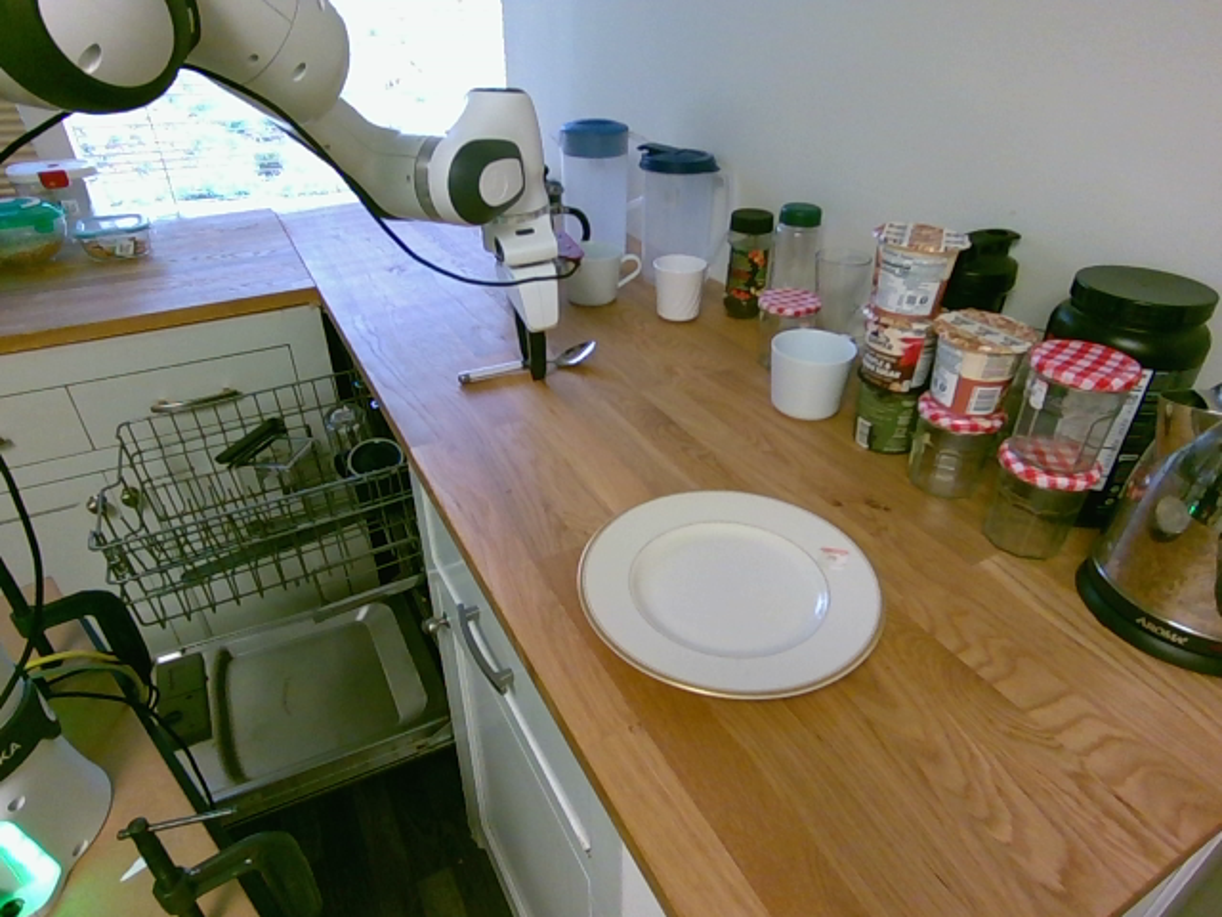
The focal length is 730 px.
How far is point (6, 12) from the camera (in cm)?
37.4
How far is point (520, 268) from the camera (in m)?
0.840
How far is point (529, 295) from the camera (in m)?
0.842
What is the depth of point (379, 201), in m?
0.803
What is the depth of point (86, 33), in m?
0.392
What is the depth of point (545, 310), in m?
0.855
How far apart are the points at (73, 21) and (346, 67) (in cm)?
23.4
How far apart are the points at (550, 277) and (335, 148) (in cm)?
25.6
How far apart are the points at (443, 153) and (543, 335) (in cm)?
25.3
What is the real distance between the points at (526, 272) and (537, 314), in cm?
4.9
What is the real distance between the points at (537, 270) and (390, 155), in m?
0.193
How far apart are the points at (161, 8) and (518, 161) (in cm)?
40.2
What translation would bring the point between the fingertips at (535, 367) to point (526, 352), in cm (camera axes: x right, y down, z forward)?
-1.5, -2.4, 1.9
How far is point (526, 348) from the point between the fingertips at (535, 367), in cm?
3.6
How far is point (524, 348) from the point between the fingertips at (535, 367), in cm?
3.7
